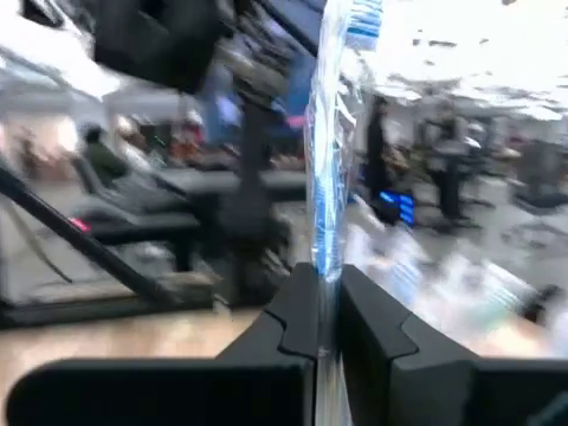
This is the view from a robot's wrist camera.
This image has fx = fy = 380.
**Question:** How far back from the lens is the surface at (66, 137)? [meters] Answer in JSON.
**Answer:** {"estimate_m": 4.217}

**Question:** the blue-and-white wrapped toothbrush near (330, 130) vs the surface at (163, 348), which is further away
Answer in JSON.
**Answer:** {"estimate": "surface at (163, 348)"}

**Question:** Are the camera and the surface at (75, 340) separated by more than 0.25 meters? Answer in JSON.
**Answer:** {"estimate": true}

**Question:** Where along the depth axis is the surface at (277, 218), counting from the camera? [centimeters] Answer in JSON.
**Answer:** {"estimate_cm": 58.5}

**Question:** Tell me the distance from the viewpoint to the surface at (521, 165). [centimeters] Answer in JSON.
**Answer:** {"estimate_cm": 446.2}

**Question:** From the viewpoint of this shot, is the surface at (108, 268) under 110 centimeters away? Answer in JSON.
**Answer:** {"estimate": true}

